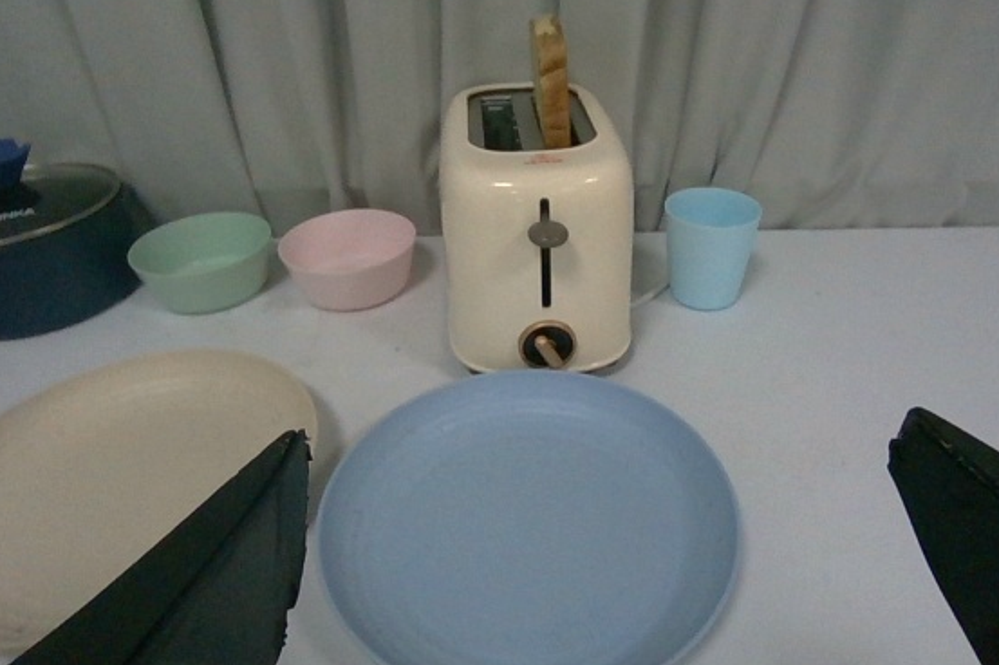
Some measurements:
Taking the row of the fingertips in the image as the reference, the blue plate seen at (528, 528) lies below it.
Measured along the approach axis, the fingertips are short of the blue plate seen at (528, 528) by 8.1 in.
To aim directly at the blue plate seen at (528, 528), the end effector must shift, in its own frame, down.
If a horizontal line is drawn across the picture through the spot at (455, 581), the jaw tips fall above it.
